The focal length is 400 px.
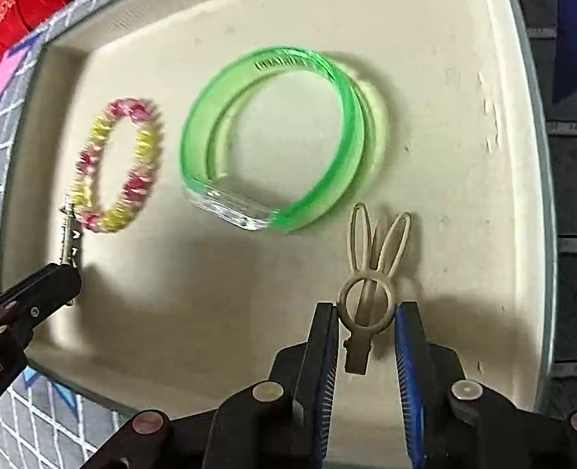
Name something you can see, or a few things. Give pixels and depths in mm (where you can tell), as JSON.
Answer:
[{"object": "green bangle", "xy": [278, 138]}, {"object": "beige bunny-ear hair clip", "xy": [371, 274], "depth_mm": 131}]

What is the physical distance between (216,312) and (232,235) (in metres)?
0.033

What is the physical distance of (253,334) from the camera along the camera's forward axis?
154mm

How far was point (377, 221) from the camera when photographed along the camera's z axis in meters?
0.137

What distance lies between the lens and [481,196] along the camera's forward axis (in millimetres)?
122

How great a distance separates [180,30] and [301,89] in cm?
9.9

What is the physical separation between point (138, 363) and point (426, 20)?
20.5 cm

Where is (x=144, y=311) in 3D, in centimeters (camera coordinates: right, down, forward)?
(-7.1, 3.7, 18.2)

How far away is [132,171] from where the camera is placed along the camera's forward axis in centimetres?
18.7

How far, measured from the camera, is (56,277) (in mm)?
187

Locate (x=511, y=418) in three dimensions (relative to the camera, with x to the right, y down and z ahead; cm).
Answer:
(4.0, 3.6, 6.0)

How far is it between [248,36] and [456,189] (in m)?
0.123

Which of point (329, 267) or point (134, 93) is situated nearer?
point (329, 267)

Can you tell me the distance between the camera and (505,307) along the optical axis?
0.376ft

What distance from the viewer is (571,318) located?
0.342 ft

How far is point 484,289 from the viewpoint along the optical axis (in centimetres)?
11.8

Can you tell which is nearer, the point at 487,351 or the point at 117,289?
the point at 487,351

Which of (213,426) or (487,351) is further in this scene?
(487,351)
